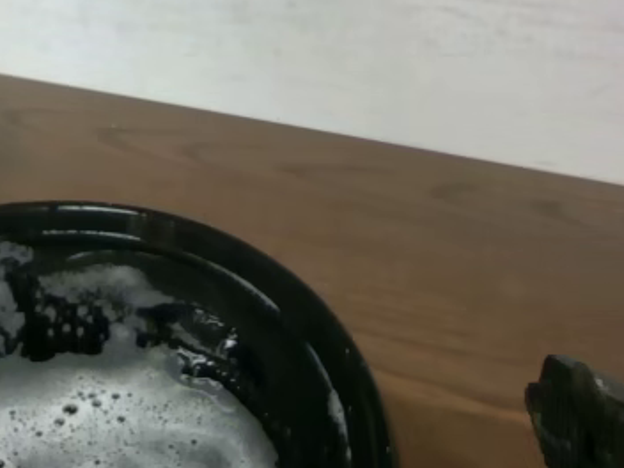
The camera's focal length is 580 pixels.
**Do you think the spot at (481, 256) or the spot at (335, 100) is closer to the camera?**
spot at (481, 256)

**Do you think the spot at (153, 101) or the spot at (128, 422) is closer to the camera?**
spot at (128, 422)

**distance camera the spot at (335, 142)
Measure in centimetres. Leave out the unit.**
61.1

**What's the camera depth reading for the spot at (392, 15)? Measure in centimetres. Leave out the unit.**
55.7

**camera to the spot at (304, 158) distance pls
Measure in centimetres. Leave out the unit.**
56.8

**What is the Euclidean distance between the spot at (153, 101) and the spot at (335, 100)? Measure in centimetres. Leave out the unit.**
21.1

